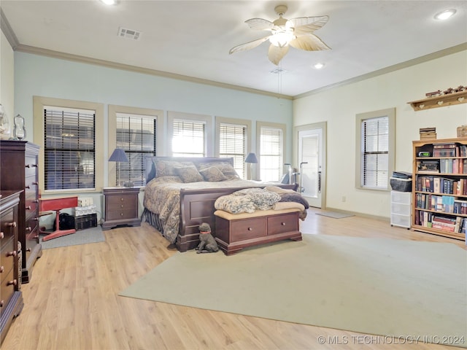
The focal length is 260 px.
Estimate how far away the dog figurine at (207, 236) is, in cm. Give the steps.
Opposite edges: (207, 223), (207, 252)
Actual span ≈ 37.2 cm
Span in pixels = 252 - 223 = 29 px
Distance = focal length · actual span / span in pixels = 260 · 37.2 / 29 = 333.5 cm
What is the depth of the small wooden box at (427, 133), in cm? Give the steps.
Opposite edges: (419, 133), (436, 133)
Actual span ≈ 28.5 cm
Span in pixels = 436 - 419 = 17 px
Distance = focal length · actual span / span in pixels = 260 · 28.5 / 17 = 435.9 cm
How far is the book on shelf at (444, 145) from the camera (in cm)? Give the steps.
Opposite edges: (433, 146), (455, 145)
Actual span ≈ 34.9 cm
Span in pixels = √((455 - 433)² + (146 - 145)²) = 22 px
Distance = focal length · actual span / span in pixels = 260 · 34.9 / 22 = 412.5 cm
